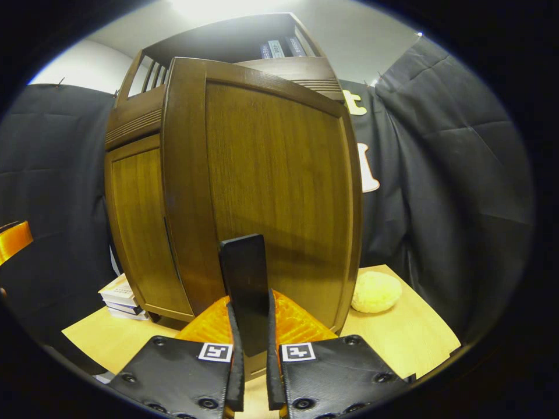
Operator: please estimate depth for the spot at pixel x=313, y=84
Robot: 27.0 centimeters
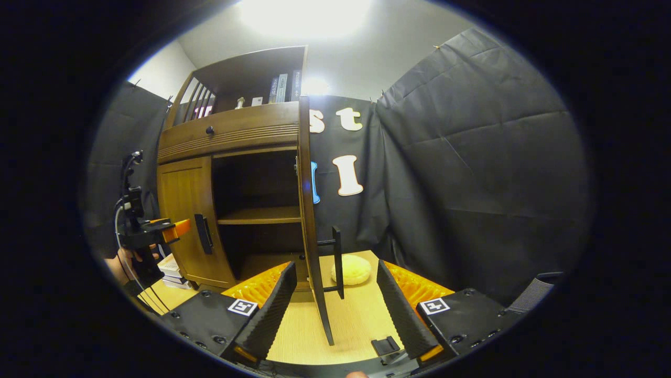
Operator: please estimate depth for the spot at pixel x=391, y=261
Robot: 108.1 centimeters
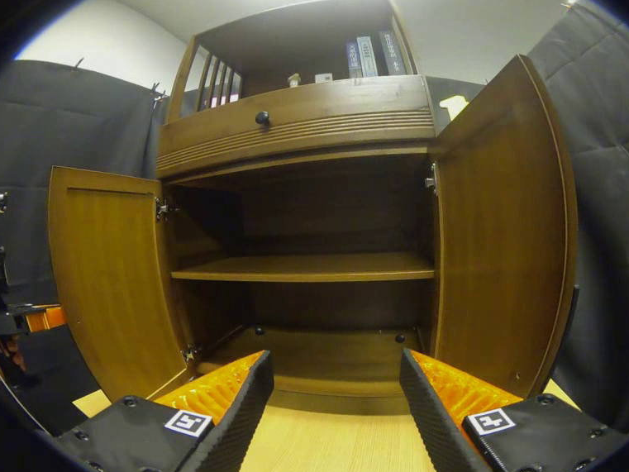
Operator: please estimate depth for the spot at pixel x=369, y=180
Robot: 74.5 centimeters
